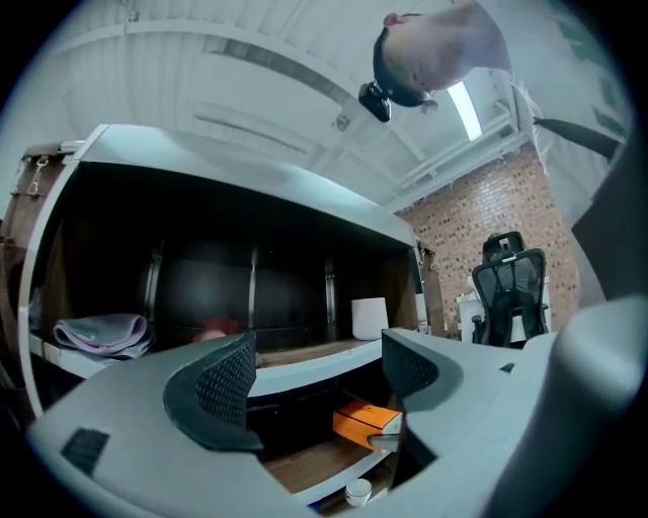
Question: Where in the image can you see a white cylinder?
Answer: x=371, y=320

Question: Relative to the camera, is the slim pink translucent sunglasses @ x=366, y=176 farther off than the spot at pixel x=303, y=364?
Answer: I can't find the slim pink translucent sunglasses in this picture.

